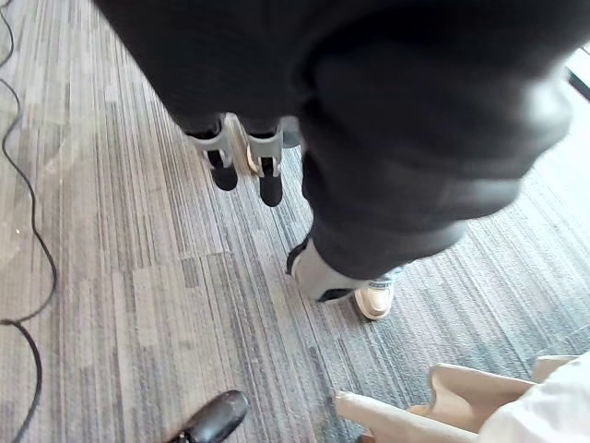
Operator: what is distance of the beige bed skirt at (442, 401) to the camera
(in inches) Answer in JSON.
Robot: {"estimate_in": 15.9}
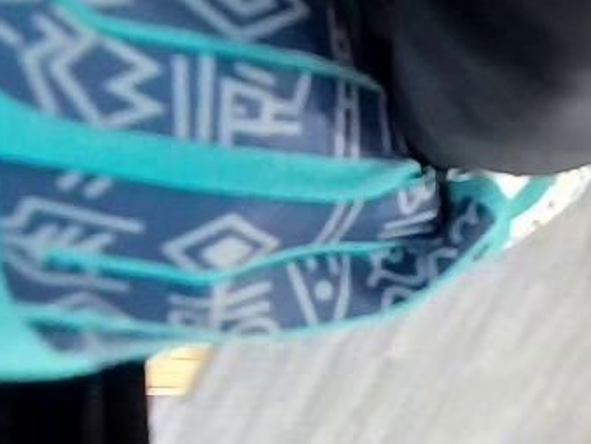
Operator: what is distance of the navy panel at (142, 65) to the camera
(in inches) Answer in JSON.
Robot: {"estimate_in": 2.3}
